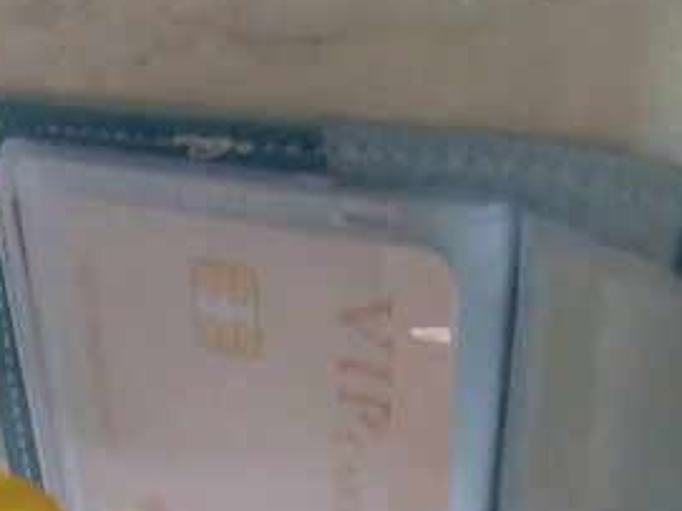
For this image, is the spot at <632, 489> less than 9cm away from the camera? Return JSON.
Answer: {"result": false}
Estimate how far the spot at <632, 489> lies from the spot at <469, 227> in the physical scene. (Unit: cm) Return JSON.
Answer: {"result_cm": 3.6}
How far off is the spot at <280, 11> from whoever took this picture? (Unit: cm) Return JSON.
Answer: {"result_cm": 11.2}
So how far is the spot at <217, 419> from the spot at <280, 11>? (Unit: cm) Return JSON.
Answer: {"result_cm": 4.8}
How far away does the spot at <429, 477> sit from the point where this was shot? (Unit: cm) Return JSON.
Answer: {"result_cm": 11.0}
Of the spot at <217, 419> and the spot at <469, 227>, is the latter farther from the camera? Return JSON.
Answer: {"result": false}
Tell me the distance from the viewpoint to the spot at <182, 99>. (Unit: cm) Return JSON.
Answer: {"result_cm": 12.2}
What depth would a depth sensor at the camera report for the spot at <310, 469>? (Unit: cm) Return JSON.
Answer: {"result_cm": 11.6}
